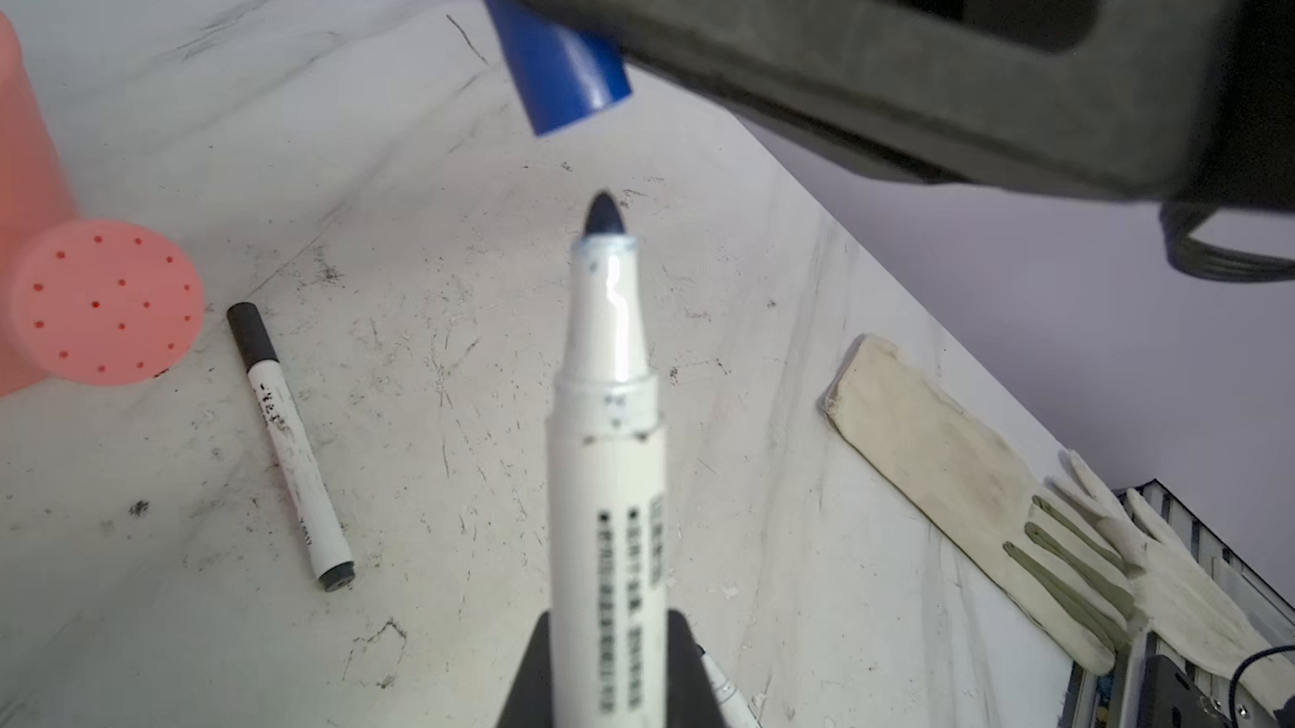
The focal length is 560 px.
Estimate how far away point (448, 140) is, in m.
0.424
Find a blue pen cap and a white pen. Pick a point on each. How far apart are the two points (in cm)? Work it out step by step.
Blue pen cap: at (566, 68), depth ≈ 6.5 cm
White pen: at (605, 424), depth ≈ 5.5 cm
Difference in the image plane ≈ 3.7 cm
Depth difference = 6.5 − 5.5 = 1.0 cm
Distance = √(difference in the image plane² + depth difference²) = √(3.7² + 1.0²) = 3.8 cm
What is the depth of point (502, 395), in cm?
31.5
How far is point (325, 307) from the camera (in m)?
0.304
